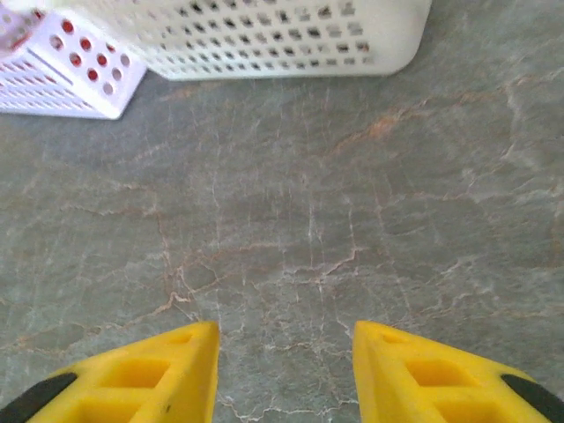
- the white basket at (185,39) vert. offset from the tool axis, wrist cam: 2.9 in up.
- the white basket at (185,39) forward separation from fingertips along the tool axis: 6.0 in.
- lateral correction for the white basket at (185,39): Left.
